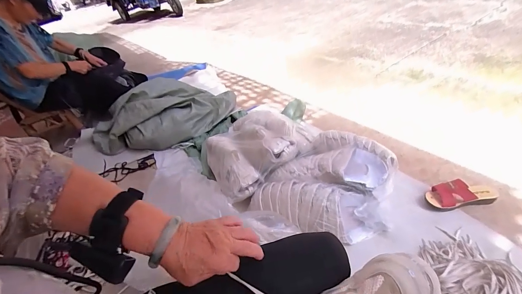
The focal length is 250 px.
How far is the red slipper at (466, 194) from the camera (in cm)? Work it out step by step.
Edge pixels: (426, 200), (495, 189)
True size across the view ≈ 23.7 cm
Size in pixels = √((495 - 426)² + (200 - 189)²) = 70 px
Depth = focal length × true size / size in pixels = 250 × 23.7 / 70 = 84.6 cm
